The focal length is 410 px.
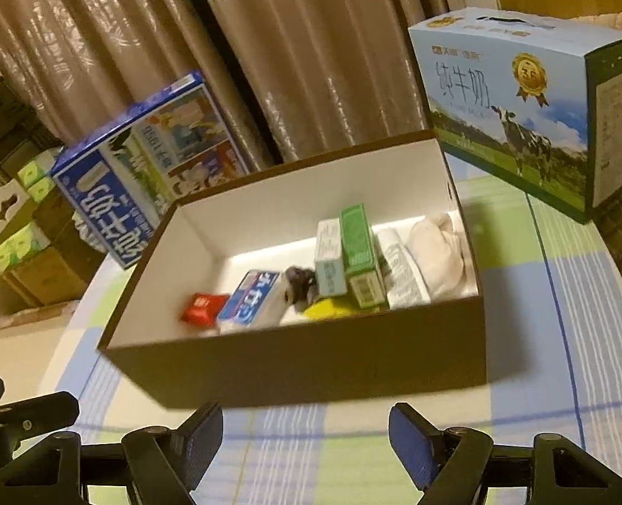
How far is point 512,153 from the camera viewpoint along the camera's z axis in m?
0.461

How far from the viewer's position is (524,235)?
16.89 inches

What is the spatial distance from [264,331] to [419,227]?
20.5 cm

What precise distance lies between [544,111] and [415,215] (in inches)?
8.15

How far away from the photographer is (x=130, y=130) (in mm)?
565

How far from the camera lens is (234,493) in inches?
12.80

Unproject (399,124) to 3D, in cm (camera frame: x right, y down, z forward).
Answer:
(33.5, -49.5, 151.8)

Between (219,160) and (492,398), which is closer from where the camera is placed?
(492,398)

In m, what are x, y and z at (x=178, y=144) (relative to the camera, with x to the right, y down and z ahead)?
(-0.202, -0.171, 0.604)

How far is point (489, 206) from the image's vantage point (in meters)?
0.485

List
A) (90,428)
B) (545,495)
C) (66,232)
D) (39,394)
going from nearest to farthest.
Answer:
(545,495) < (90,428) < (39,394) < (66,232)

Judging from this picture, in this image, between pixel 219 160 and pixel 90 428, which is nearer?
pixel 90 428

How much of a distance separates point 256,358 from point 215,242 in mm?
288

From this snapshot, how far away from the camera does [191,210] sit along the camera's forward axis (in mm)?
540

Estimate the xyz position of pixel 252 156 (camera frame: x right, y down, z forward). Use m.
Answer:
(-0.232, -0.389, 1.630)

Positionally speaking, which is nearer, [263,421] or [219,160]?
[263,421]

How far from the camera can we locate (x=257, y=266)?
1.827 feet

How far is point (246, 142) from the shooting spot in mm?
1595

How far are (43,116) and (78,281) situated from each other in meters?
1.090

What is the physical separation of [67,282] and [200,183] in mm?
906

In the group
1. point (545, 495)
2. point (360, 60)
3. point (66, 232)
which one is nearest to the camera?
point (545, 495)

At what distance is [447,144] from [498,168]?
0.351 ft

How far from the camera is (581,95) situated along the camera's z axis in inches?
12.34
